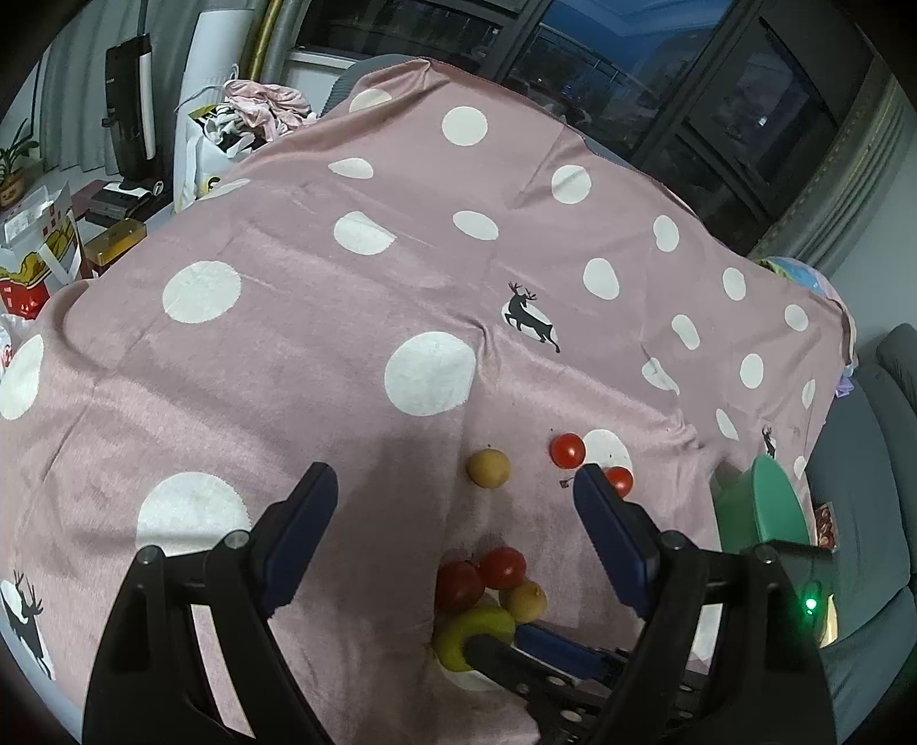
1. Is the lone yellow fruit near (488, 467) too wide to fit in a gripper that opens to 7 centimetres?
nope
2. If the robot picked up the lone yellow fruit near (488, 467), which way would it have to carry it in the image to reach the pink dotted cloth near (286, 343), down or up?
up
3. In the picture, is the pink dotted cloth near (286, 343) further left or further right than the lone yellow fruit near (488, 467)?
left
